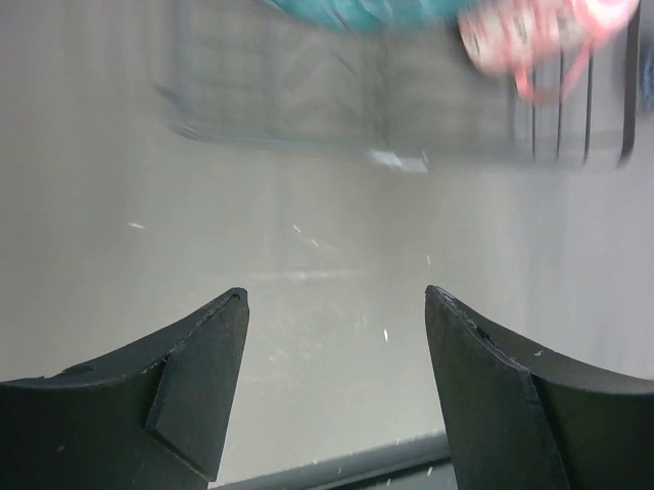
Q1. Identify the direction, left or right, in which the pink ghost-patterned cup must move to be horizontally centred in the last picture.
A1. Left.

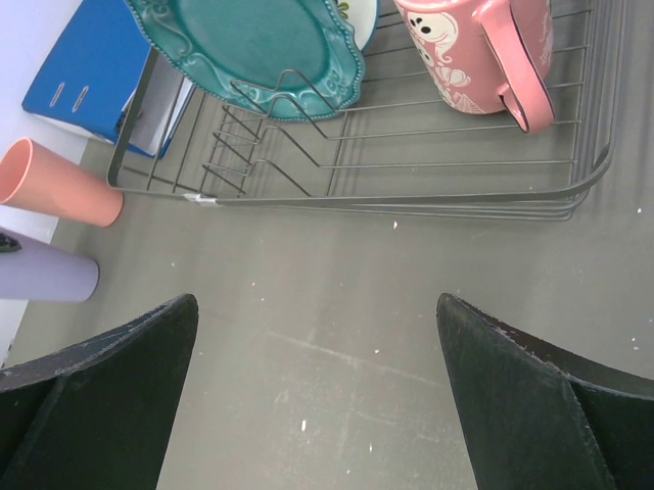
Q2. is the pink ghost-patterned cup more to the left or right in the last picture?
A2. Right.

